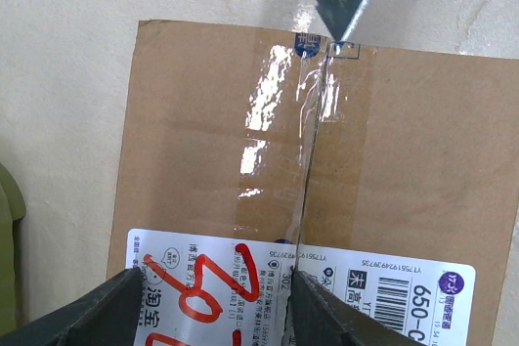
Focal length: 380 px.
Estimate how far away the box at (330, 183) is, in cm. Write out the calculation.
Real span: about 14.5 cm
Edges: (122, 152), (516, 212)
Span in pixels = sqrt((516 - 122)^2 + (212 - 152)^2) = 399 px
Depth = focal length * real span / span in pixels = 380 * 14.5 / 399 = 13.8 cm
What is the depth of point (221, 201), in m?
0.145
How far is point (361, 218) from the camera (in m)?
0.141
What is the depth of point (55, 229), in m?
0.253
